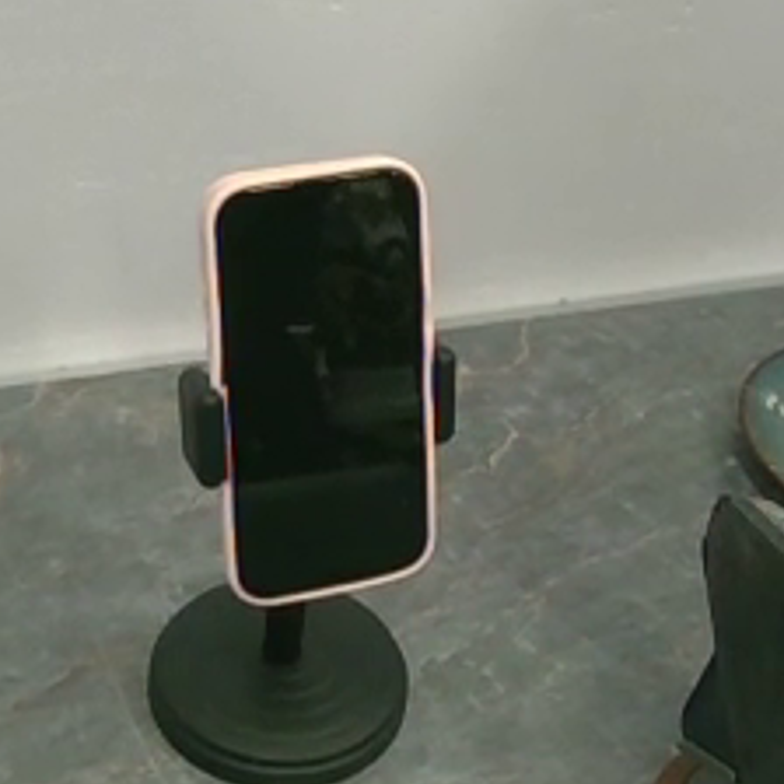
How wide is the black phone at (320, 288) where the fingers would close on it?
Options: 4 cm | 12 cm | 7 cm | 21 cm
7 cm
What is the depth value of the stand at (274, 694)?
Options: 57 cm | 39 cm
57 cm
